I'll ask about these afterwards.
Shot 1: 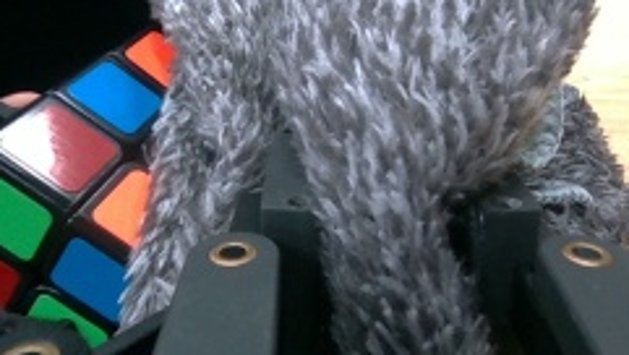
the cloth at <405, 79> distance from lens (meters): 0.074
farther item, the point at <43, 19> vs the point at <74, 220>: point at <43, 19>
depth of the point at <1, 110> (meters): 0.178
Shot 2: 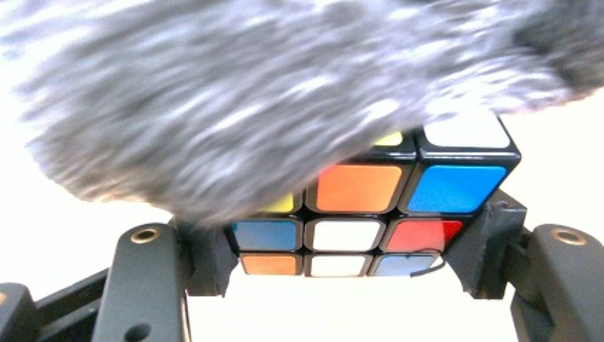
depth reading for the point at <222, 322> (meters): 0.139
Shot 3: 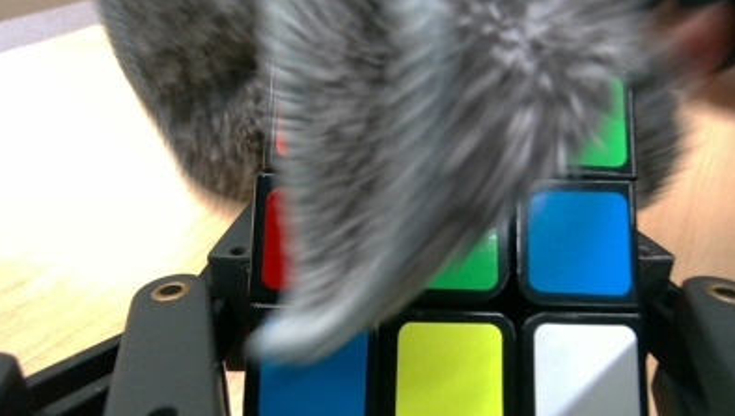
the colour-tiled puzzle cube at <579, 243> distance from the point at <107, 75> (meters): 0.396
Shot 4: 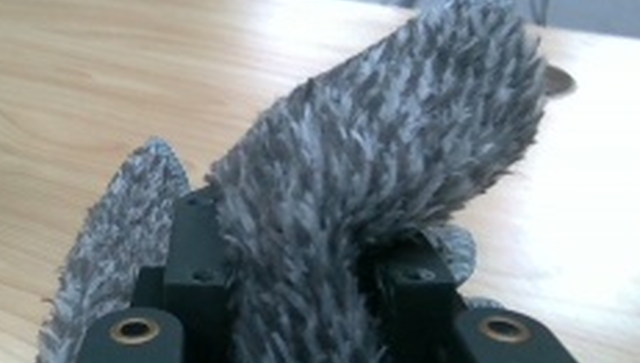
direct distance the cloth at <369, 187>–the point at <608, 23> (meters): 1.588
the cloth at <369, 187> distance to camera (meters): 0.078
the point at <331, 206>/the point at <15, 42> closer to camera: point at <331, 206>
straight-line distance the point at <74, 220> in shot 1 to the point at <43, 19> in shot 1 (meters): 0.689
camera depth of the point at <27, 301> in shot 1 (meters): 0.154
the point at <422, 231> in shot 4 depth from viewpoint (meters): 0.086
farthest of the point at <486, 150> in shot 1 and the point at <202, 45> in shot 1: point at <202, 45> in shot 1
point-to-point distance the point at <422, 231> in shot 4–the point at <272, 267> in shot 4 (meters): 0.023
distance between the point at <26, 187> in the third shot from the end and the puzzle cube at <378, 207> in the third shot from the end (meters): 0.204
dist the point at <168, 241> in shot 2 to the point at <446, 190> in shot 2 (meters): 0.064
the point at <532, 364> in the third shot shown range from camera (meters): 0.064
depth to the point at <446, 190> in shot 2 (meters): 0.071
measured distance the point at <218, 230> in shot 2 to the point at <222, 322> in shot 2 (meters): 0.080
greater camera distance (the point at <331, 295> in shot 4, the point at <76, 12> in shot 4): point at <76, 12> in shot 4
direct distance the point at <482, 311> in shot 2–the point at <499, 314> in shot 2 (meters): 0.007
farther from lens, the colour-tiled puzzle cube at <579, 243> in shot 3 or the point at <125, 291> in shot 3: point at <125, 291> in shot 3
